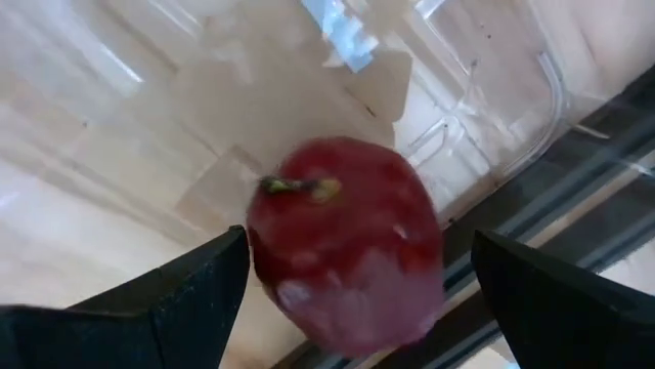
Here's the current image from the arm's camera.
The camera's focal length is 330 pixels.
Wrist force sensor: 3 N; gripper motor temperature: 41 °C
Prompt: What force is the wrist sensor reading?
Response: The wrist force sensor reads 3 N.

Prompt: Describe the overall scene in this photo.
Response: A round, dark red object with a short greenish-brown stem sits between two black gripper fingers. Behind it is a pale, shiny surface with clear plastic shapes and a small light-blue piece near the top. Dark parallel strips run diagonally along the right side.

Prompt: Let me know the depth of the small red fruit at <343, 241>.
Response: The small red fruit at <343, 241> sits about 9.8 centimetres away.

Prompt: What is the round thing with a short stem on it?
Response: A red fruit

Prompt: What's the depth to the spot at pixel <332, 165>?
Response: Depth: 11.1 centimetres.

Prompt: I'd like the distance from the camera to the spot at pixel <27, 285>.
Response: Somewhere near 17.3 centimetres.

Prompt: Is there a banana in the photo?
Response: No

